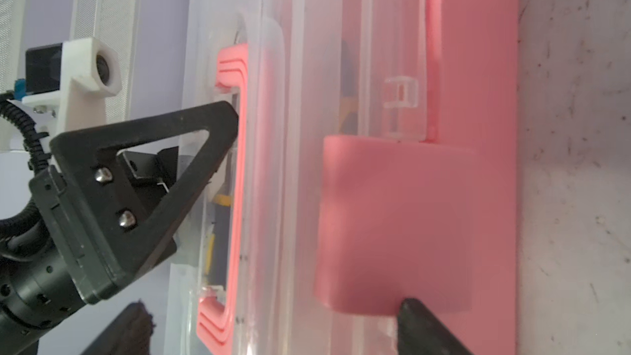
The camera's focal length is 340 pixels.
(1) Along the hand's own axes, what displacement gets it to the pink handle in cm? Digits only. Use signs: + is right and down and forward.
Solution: -2, 5, 2
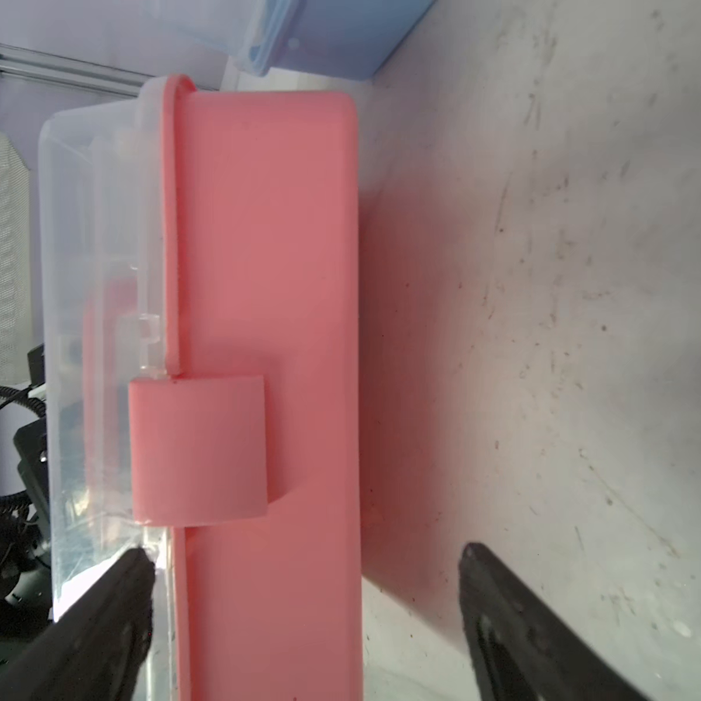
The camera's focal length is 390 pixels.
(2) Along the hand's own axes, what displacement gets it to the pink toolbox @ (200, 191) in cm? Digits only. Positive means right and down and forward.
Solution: -4, -7, 8
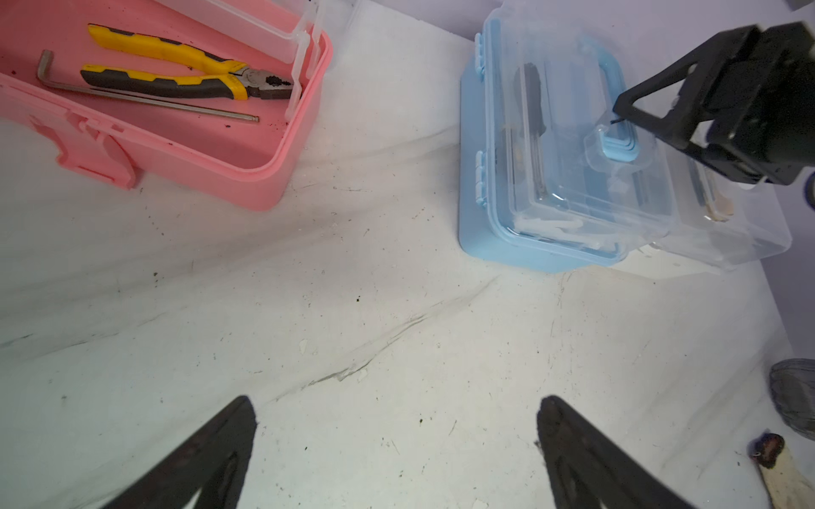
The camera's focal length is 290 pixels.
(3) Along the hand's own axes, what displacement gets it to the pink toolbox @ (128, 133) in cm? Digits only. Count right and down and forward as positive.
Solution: -17, -7, 13
